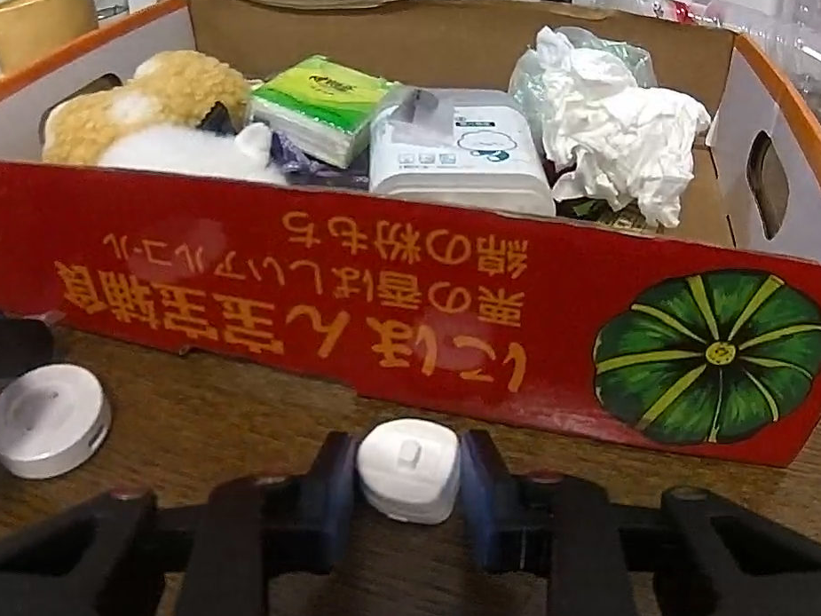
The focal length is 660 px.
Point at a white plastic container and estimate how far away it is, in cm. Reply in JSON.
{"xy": [487, 163], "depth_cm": 22.4}
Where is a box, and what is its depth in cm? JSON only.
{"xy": [714, 335], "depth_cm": 14.5}
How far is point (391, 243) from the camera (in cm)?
15.4
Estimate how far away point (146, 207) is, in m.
0.169
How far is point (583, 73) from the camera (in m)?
0.212
